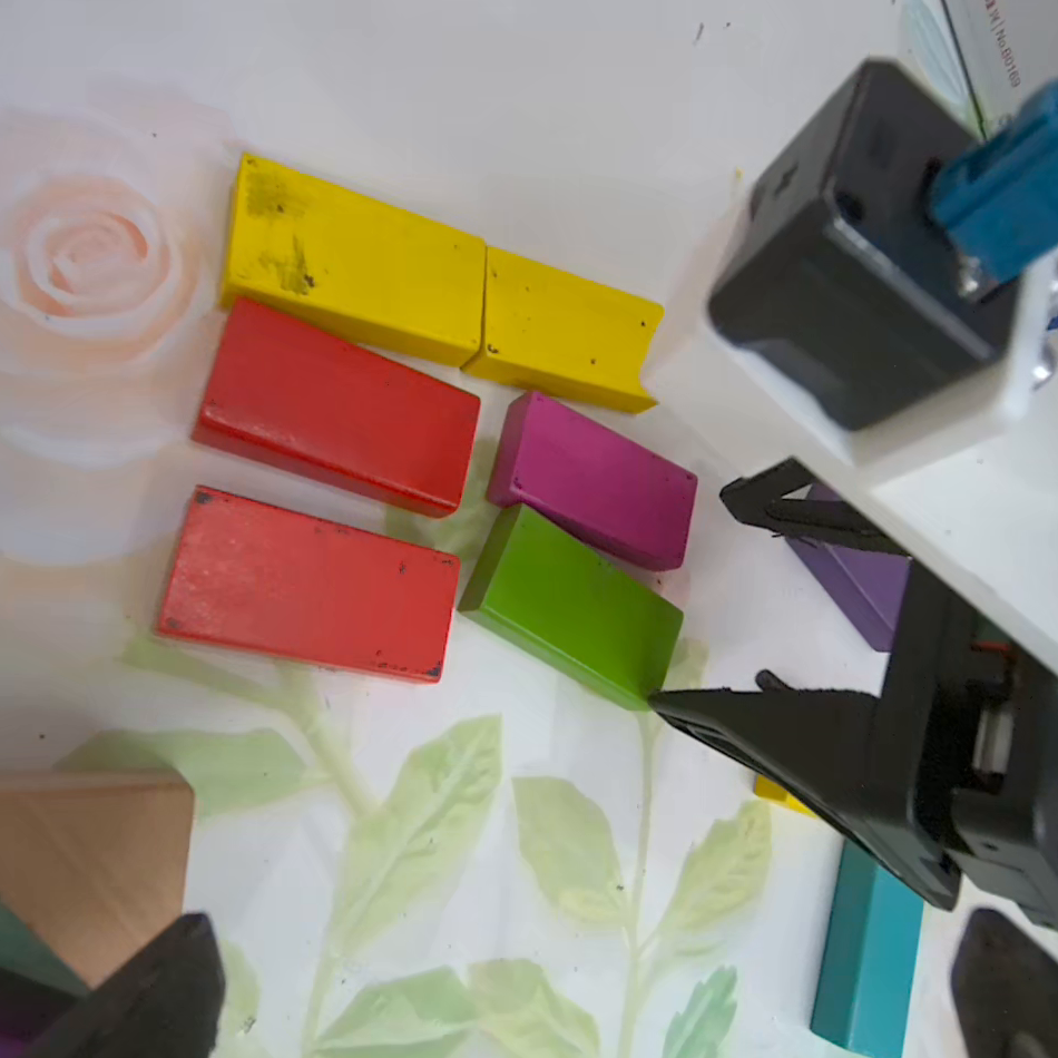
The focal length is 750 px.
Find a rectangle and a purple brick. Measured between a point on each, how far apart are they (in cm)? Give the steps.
Rectangle: pixel (290, 587), depth ≈ 16.4 cm
Purple brick: pixel (609, 489), depth ≈ 21.2 cm
Offset across the image ≈ 7.4 cm
Depth offset = 21.2 - 16.4 = 4.8 cm
Distance = √(offset across the image² + depth offset²) = √(7.4² + 4.8²) = 8.8 cm
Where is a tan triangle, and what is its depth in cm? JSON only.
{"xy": [67, 842], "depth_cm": 12.6}
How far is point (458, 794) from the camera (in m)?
0.193
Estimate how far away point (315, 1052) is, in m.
0.167
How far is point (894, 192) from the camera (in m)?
0.091
